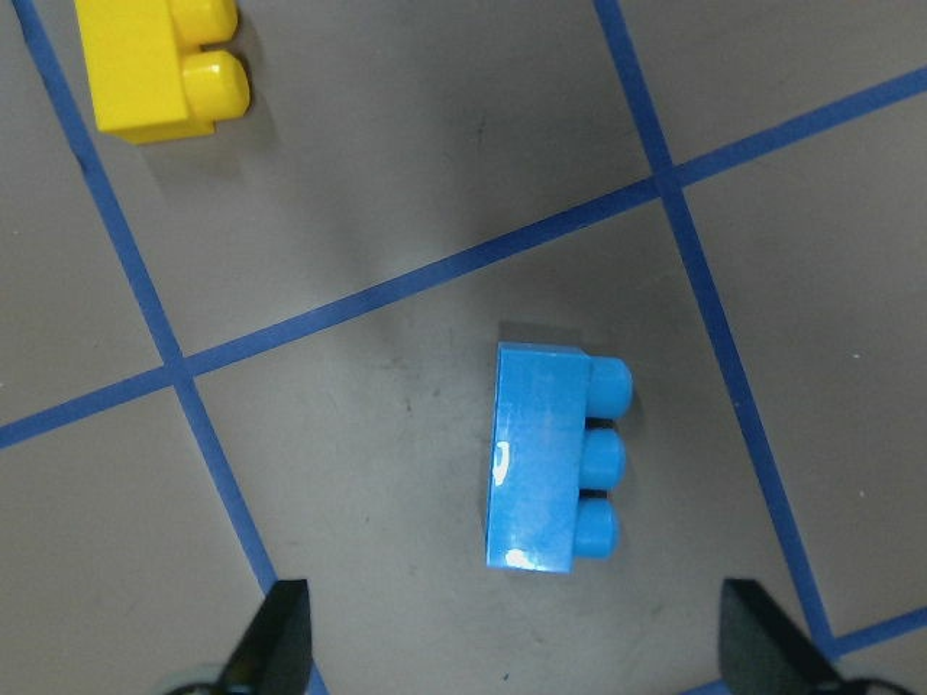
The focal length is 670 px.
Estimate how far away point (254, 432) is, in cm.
31.6
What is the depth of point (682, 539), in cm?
32.0
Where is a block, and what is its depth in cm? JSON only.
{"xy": [545, 521], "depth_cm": 28.7}
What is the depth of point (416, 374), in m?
0.313
